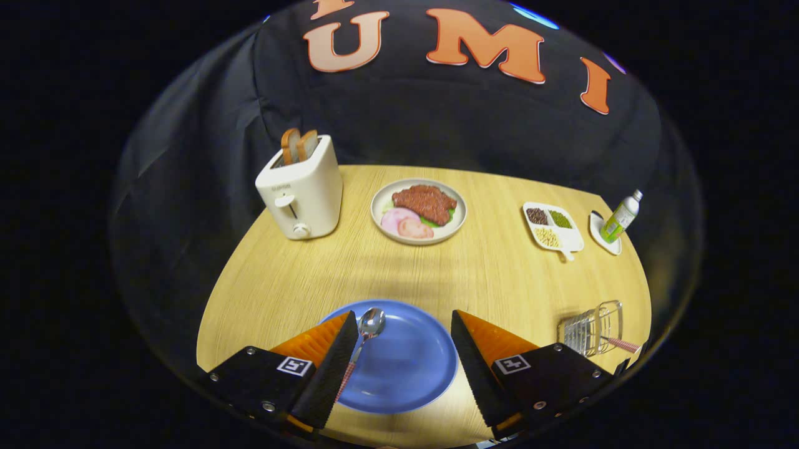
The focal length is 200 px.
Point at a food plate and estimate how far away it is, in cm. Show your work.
Pixel: (418, 212)
Edges: (371, 211), (466, 211)
Span in the image = 466 - 371 = 95 px
Actual span: about 20.7 cm
Distance = focal length * actual span / span in the image = 200 * 20.7 / 95 = 43.6 cm
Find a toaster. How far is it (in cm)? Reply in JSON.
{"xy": [302, 190], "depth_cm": 29.8}
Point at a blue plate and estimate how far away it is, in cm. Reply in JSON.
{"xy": [406, 365], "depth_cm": 22.3}
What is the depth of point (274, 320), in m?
0.264
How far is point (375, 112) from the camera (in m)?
0.550
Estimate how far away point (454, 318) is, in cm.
13.6
